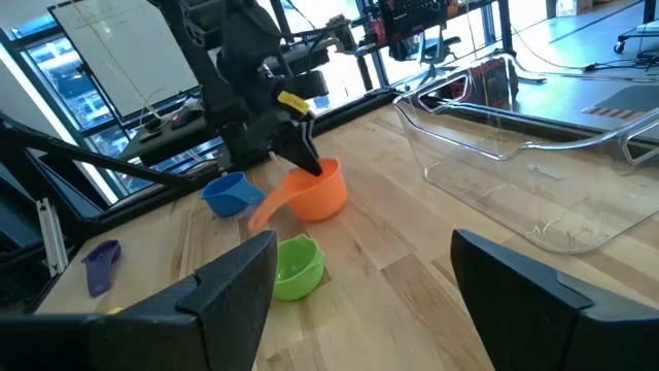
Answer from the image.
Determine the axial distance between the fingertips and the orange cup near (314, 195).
29.2 centimetres.
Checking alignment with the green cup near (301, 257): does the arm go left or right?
Left.
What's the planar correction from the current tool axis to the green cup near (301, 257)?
Left: 4.8 centimetres; down: 14.1 centimetres.
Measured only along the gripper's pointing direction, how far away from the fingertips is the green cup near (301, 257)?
21.4 centimetres.
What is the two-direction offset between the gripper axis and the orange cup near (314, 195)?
Left: 3.7 centimetres; down: 10.1 centimetres.
